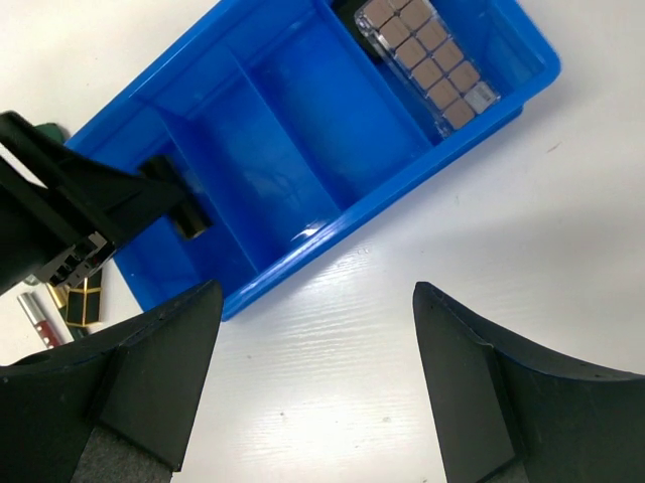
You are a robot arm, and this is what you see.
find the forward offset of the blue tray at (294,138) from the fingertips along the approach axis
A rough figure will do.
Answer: around 22 cm
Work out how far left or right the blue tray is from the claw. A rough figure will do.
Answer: 3 cm left
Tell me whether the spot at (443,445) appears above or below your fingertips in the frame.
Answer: below
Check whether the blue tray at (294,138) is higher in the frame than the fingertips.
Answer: yes
